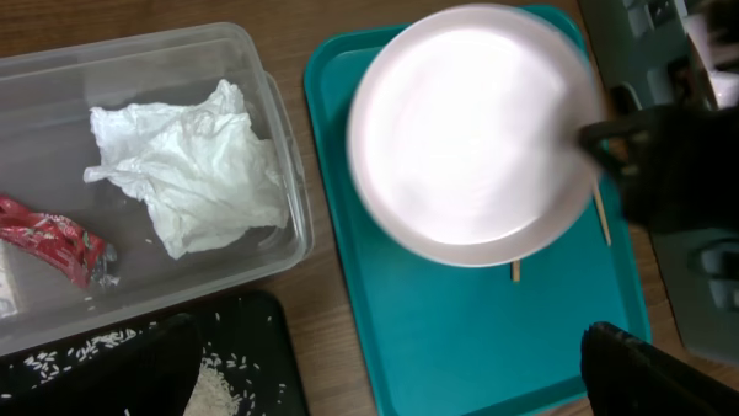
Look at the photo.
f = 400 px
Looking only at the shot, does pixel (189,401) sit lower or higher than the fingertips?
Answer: In the shot, pixel (189,401) appears lower than the fingertips.
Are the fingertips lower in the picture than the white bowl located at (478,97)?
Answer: Yes.
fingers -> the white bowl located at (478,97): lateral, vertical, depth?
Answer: 6.8 centimeters to the right, 0.3 centimeters up and 24.6 centimeters forward.
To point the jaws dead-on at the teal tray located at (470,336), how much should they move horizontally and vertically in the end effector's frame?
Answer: Go 7.9 centimeters to the right and 23.7 centimeters down.
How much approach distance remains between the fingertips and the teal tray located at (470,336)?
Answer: 23.3 centimeters or so.
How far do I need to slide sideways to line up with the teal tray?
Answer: Probably 7.9 centimeters to the right.
